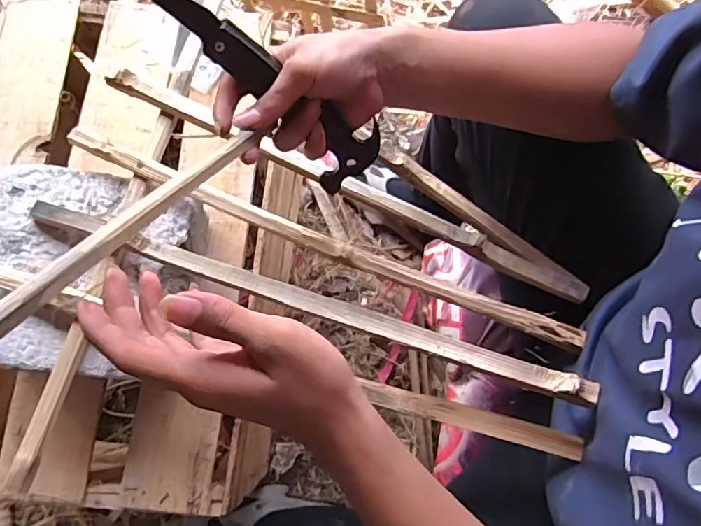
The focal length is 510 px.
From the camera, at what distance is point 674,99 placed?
0.359m

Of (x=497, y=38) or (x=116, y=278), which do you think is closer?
(x=116, y=278)

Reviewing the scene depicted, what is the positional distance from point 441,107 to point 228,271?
227mm

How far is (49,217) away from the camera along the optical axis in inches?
18.39

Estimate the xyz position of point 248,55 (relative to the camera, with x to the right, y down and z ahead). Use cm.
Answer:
(-7.3, -14.8, 36.5)

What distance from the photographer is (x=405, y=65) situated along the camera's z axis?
0.389m

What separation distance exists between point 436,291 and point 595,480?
0.623ft

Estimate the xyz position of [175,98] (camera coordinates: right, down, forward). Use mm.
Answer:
(-172, -161, 502)

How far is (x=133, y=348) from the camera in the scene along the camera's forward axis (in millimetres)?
267

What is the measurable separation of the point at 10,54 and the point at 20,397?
16.24 inches

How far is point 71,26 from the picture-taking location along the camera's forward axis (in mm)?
640

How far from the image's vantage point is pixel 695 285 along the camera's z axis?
0.279 m

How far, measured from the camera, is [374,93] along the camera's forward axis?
1.309 ft

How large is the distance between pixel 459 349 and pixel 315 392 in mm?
173

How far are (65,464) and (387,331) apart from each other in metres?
0.378

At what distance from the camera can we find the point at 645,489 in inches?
11.35

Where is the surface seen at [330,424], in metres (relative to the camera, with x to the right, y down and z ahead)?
(-0.010, 0.085, 0.269)

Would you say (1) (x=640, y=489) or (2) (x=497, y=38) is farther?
(2) (x=497, y=38)

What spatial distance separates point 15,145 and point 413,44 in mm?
493

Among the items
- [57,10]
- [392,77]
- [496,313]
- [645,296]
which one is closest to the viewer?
[645,296]

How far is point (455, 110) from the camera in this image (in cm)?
42.5

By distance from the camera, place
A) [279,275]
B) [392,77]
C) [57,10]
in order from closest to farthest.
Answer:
[392,77] → [57,10] → [279,275]

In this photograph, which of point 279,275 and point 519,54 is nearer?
point 519,54
